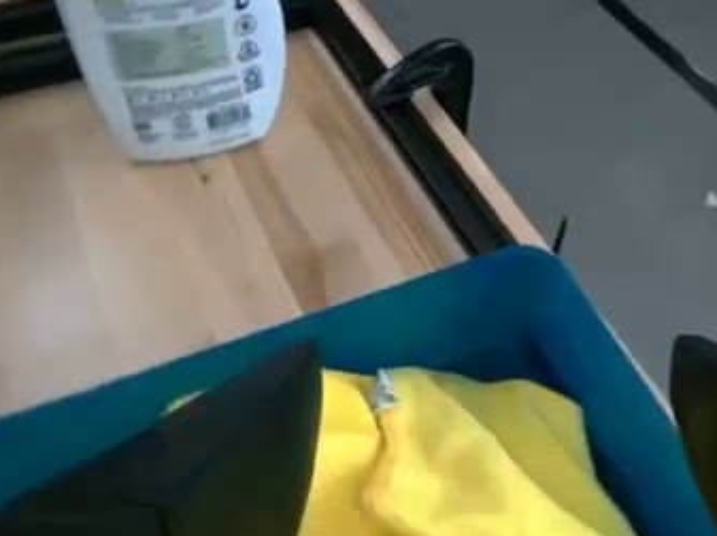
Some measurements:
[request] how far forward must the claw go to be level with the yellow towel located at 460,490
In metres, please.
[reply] 0.082 metres.
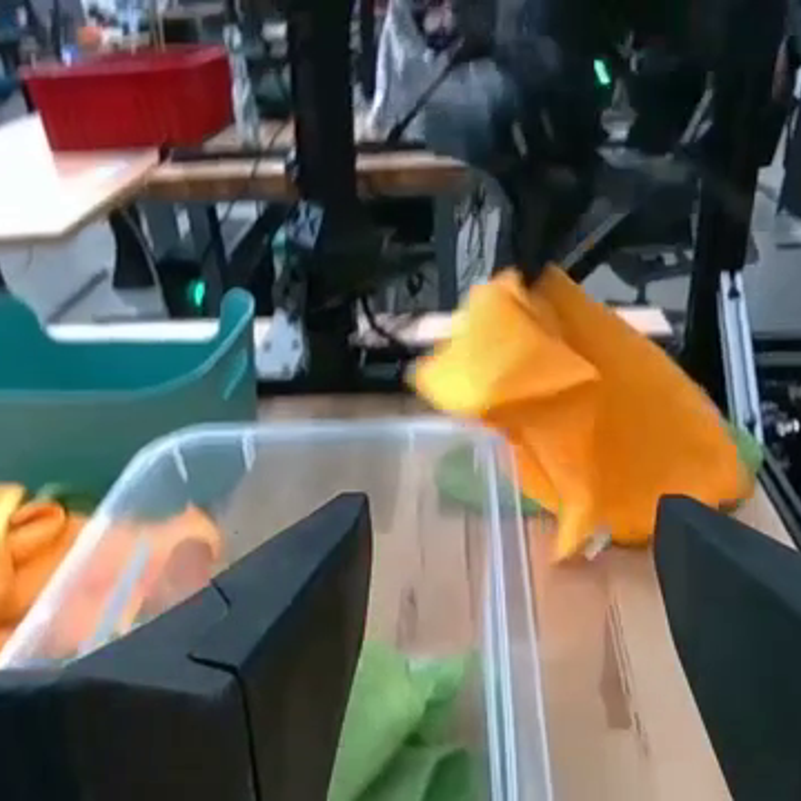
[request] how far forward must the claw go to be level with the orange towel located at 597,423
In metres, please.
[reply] 0.379 metres.
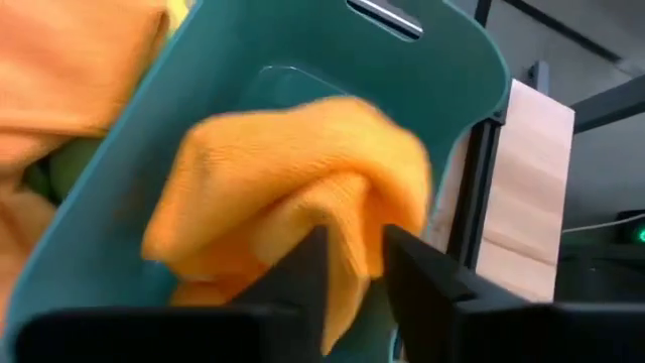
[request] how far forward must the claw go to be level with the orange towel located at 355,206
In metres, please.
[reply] 0.016 metres.
